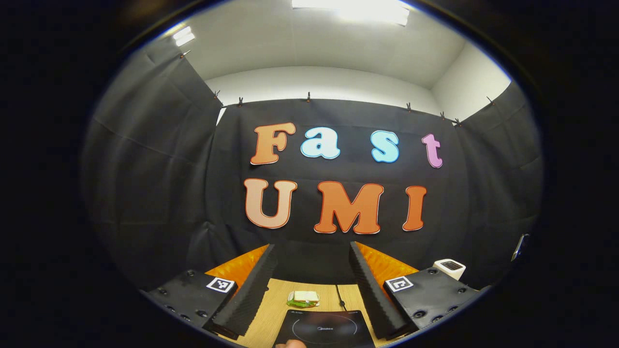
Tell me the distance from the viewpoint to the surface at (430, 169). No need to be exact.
About 74 cm
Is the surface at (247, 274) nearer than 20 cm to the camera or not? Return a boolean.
True
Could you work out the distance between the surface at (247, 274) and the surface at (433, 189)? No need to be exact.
About 101 cm
